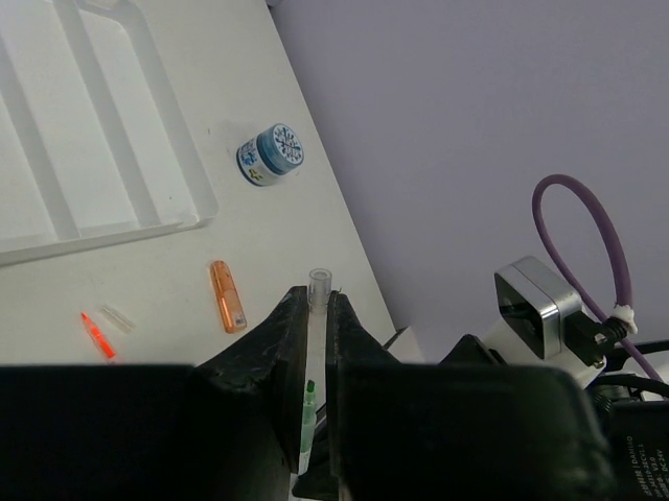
3D distance between point (266, 336) and point (608, 146) (cm)	69
farther target (point (67, 267), point (645, 37))	point (645, 37)
distance camera to point (266, 336) (cm)	10
